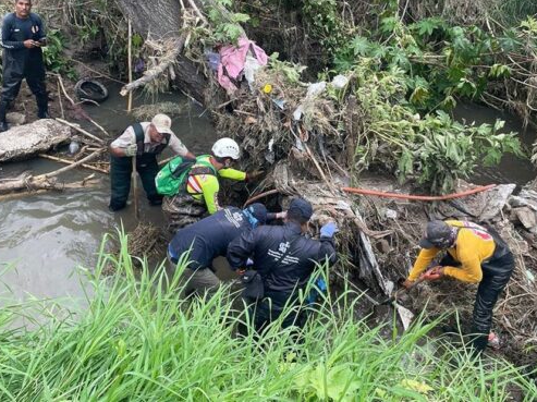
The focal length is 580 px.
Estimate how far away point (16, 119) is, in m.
8.141
